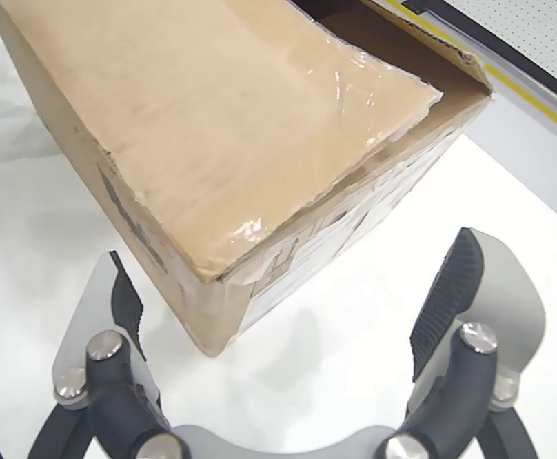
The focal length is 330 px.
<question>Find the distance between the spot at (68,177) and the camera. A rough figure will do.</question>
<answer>Somewhere near 31cm.</answer>
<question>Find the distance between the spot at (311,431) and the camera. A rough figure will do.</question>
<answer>Somewhere near 25cm.</answer>
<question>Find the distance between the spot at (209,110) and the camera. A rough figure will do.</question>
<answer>Somewhere near 16cm.</answer>
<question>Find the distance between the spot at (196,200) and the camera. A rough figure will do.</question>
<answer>Somewhere near 14cm.</answer>
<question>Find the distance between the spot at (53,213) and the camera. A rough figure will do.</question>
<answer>Somewhere near 29cm.</answer>
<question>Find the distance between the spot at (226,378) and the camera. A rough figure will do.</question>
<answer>Somewhere near 26cm.</answer>
